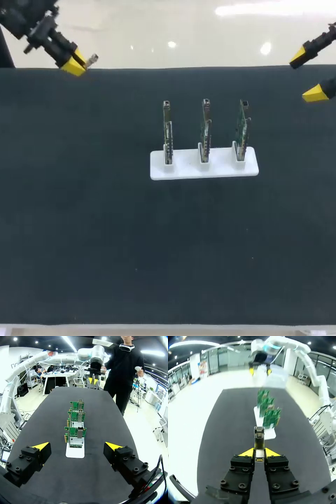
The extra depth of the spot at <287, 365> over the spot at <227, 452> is 348.7 cm.
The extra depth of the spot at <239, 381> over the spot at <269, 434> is 257.0 cm.
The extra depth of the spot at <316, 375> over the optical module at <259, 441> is 32.0 cm.
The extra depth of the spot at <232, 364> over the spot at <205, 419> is 264.0 cm.
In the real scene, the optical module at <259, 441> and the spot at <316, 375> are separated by 87.6 cm, point to point.
